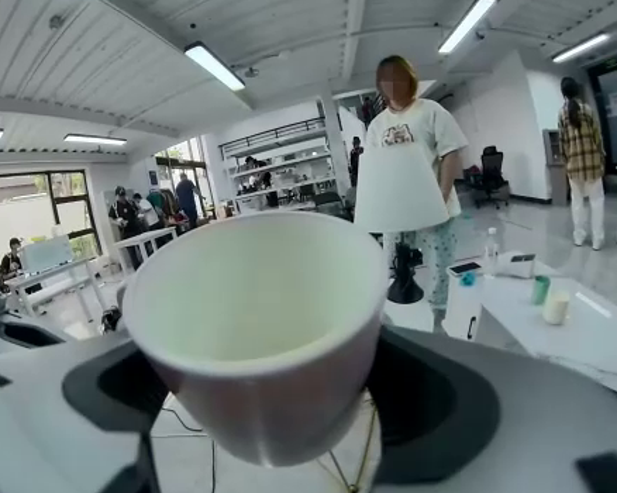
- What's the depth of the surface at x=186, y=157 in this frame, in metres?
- 3.966 metres
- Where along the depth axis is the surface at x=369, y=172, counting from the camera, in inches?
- 17.3 inches
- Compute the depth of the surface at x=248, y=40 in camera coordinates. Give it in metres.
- 1.798 metres
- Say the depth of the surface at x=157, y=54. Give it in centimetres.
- 142.9 centimetres
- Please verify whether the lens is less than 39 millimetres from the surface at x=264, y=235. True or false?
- false
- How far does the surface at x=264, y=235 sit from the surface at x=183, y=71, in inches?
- 130.8 inches
